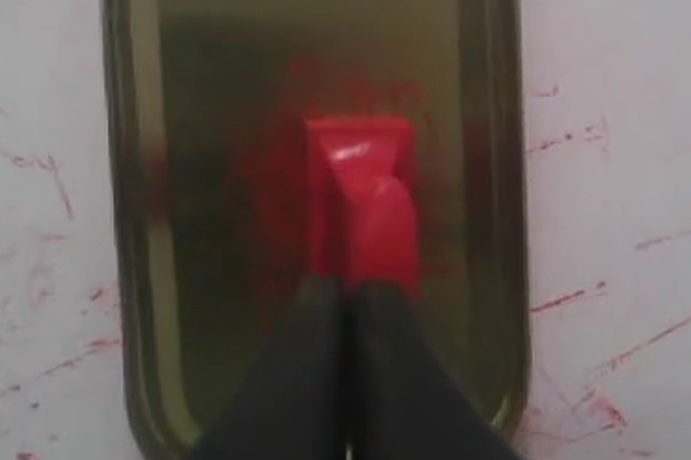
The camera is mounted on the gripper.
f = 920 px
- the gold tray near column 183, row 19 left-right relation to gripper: left
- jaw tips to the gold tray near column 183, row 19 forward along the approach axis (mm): 96
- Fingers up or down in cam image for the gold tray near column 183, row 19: up
